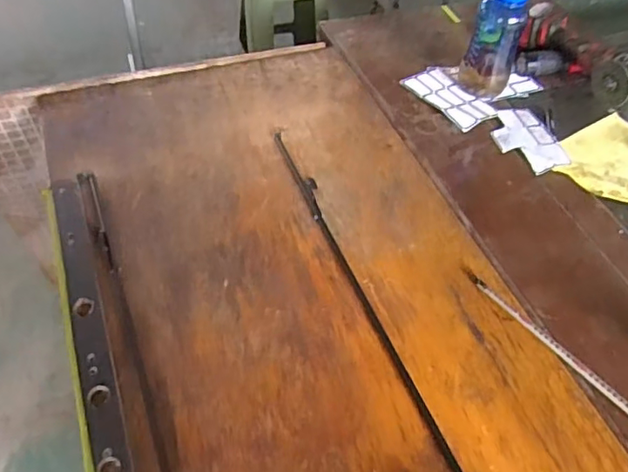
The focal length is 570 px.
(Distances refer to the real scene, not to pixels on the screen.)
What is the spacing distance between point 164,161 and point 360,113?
0.401 meters

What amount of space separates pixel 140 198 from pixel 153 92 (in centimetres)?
29.4

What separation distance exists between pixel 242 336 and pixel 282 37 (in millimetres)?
2160

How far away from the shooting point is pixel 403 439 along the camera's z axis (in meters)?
0.720

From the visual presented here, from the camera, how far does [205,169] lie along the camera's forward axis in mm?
1055

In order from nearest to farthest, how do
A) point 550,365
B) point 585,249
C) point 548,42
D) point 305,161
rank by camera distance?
point 550,365 → point 585,249 → point 305,161 → point 548,42

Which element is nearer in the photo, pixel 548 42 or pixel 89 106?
pixel 89 106

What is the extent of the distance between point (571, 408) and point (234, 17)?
2.415m

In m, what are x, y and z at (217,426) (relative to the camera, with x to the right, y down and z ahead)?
(-0.124, 0.246, 0.734)

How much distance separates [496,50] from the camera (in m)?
1.183

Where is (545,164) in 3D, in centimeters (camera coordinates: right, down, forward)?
(44.9, -13.9, 107.5)

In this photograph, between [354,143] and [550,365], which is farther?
[354,143]

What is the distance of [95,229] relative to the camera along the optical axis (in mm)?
940

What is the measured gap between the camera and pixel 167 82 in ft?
3.999

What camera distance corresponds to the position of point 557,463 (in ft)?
2.273

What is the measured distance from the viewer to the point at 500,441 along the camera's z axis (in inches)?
28.25

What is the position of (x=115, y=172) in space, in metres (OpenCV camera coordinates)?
(-0.346, -0.110, 1.029)

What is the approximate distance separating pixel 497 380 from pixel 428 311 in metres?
0.143

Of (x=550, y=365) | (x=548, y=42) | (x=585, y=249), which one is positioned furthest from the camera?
(x=548, y=42)

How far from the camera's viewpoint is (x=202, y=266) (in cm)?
91.0

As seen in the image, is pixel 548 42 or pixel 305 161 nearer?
pixel 305 161

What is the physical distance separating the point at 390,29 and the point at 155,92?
0.596m

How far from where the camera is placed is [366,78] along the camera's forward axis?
48.22 inches
